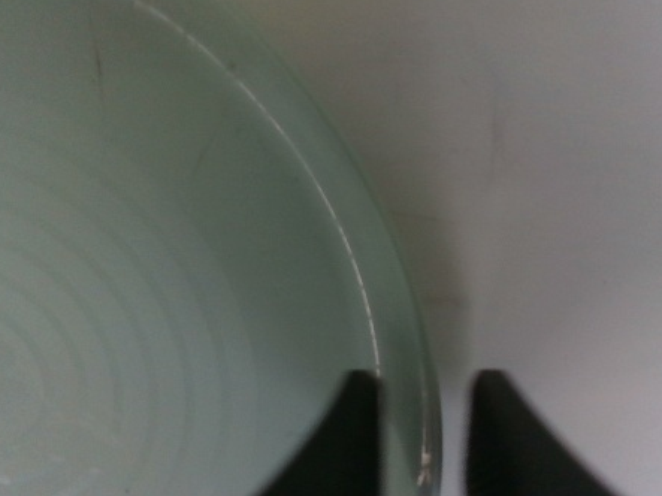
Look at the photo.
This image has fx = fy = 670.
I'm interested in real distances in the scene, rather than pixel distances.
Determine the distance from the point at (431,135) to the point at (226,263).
4.2 cm
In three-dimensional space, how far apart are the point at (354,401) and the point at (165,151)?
5.3 cm
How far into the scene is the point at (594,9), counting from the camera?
10.4 cm
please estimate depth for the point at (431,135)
11.2 cm
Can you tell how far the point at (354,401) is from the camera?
10.2 cm
